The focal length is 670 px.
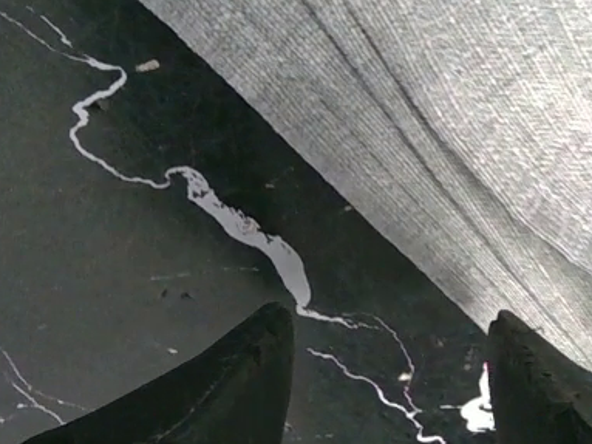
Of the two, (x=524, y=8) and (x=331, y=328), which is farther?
(x=331, y=328)

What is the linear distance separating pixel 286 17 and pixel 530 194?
2.63 inches

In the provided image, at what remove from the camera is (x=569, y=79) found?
4.86 inches

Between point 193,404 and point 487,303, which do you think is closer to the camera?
point 193,404

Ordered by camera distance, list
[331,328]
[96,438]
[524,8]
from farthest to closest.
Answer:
1. [331,328]
2. [524,8]
3. [96,438]

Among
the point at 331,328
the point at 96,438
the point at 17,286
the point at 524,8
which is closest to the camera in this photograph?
the point at 96,438

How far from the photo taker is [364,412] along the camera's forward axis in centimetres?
19.1

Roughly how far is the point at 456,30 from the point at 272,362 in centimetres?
6.8

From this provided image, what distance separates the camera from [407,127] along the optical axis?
0.128 meters

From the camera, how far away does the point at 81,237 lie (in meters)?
0.136

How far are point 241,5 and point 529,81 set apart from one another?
55 millimetres

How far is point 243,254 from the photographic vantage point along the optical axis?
145 mm

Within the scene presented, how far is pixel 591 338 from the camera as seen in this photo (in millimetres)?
181

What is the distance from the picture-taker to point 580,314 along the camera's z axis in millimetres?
174

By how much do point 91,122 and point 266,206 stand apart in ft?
0.118

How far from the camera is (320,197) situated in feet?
0.451

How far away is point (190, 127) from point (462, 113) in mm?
51

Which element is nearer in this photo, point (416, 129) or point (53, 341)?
point (416, 129)

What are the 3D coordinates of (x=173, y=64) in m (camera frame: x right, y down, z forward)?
(-0.020, -0.026, 0.115)

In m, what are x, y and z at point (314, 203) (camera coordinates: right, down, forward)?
(0.004, -0.004, 0.138)

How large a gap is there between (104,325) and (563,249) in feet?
0.352

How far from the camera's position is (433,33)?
4.52 inches

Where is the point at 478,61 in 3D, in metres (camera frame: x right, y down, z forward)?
(0.034, -0.029, 0.119)
